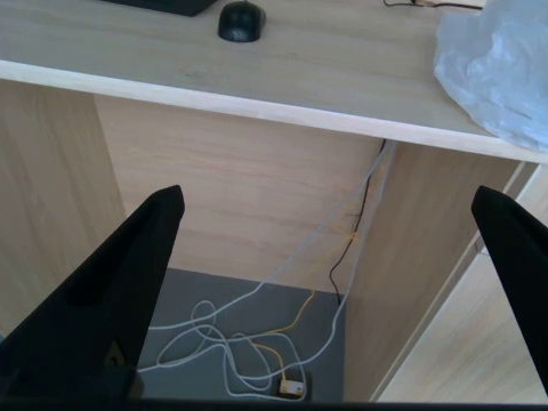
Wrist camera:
Distance (pixel 259,363, pixel 397,18) (centimeters): 102.3
Distance (pixel 194,254, pixel 201,259) (centimeters): 3.6
Distance (pixel 385,62, pixel 305,39) (centimeters): 10.9
pixel 397,18 camera range (centimeters): 54.6
depth of pixel 385,62 (centimeters): 45.0
depth of pixel 194,254 (centimeters): 131.8
which nearer pixel 59,201 or pixel 201,259: pixel 59,201
